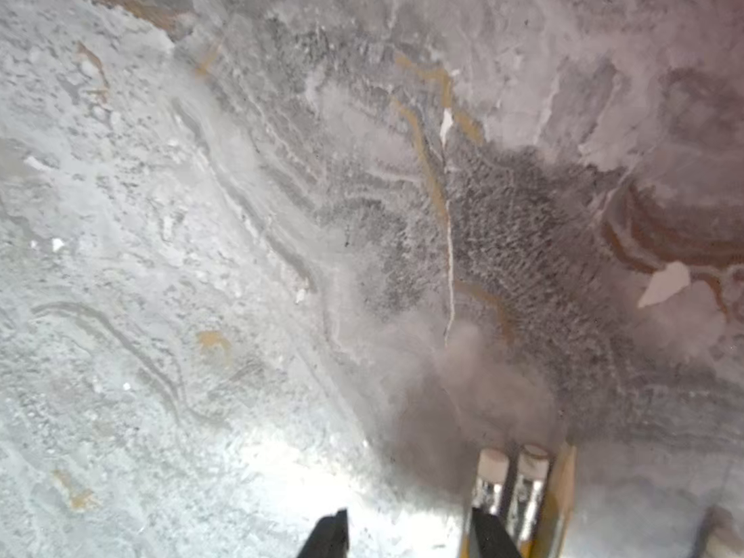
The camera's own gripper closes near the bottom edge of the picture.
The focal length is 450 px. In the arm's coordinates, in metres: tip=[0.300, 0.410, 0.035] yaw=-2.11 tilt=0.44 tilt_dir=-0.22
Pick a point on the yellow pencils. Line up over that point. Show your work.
Yellow pencils: pixel (528, 498)
Where the gripper would land: (428, 486)
Error right in the picture ≈ 0.025 m
Error up in the picture ≈ 0.000 m
Picture right, in the arm's axes = (cos(yaw), sin(yaw)) = (cos(-2.11), sin(-2.11)) = (-0.513, -0.858)
Picture up, in the arm's axes = (-sin(yaw), cos(yaw)) = (0.858, -0.513)
Move = error right × picture right + error up × picture up = 0.025 × (-0.513, -0.858) + 0.000 × (0.858, -0.513) = (-0.013, -0.021) m
Target = tip + move = (0.300, 0.410) + (-0.013, -0.021) = (0.287, 0.389) m
Length of the move = √((-0.013)² + (-0.021)²) = 0.025 m
Lined up to begin with (within 0.02 m)? 0.025 ≥ 0.02, so no
